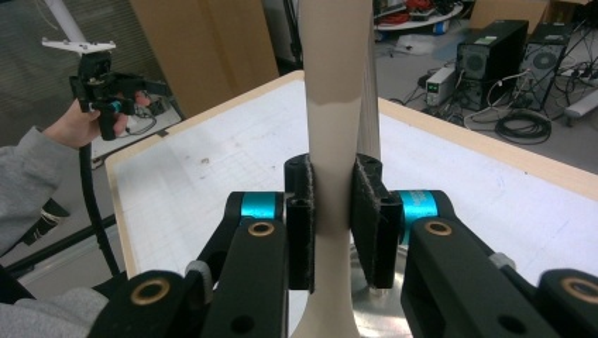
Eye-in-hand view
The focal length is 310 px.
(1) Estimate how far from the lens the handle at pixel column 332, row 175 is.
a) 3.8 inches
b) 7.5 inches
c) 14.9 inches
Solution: a) 3.8 inches
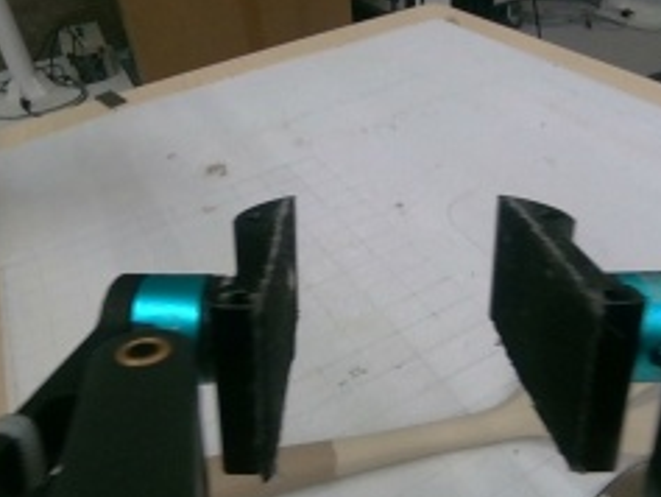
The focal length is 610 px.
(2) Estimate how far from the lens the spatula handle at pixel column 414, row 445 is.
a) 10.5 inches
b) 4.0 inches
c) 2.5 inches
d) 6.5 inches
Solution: a) 10.5 inches
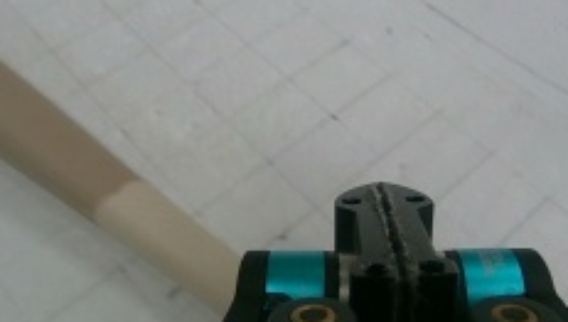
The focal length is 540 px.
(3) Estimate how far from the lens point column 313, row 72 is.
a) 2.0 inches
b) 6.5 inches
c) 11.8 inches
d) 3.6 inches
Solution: b) 6.5 inches
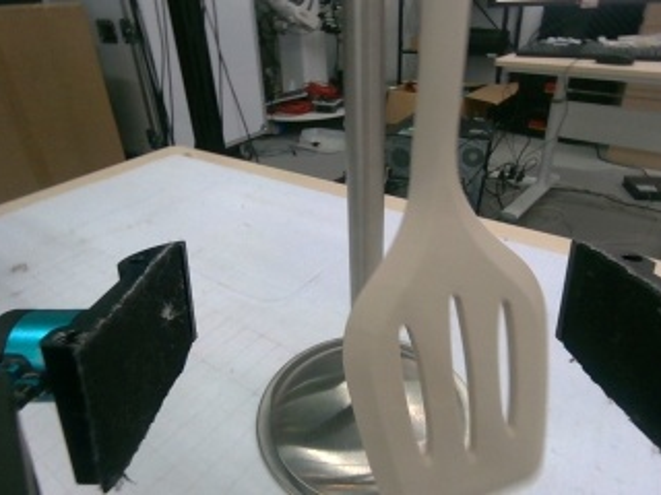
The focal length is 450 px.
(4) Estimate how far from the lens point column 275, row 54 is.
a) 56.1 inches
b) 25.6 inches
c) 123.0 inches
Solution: c) 123.0 inches
